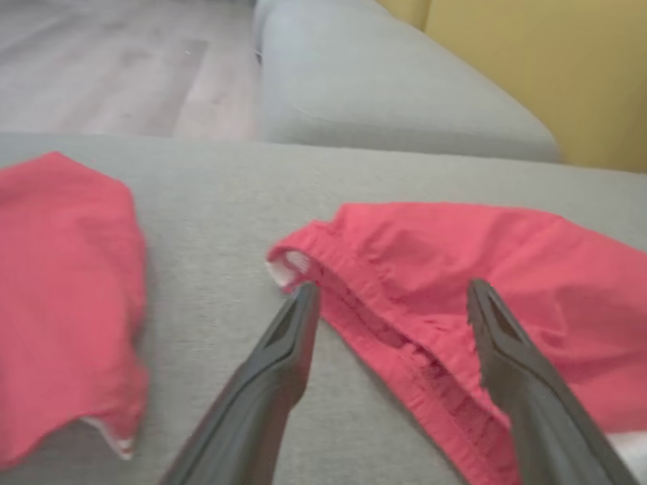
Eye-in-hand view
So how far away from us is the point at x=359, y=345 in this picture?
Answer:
approx. 207 millimetres
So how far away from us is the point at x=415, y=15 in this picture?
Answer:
approx. 1546 millimetres
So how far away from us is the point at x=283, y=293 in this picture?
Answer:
approx. 238 millimetres
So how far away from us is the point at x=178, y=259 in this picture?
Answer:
approx. 255 millimetres
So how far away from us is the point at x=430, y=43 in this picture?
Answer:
approx. 1165 millimetres
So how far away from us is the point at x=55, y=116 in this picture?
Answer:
approx. 1265 millimetres
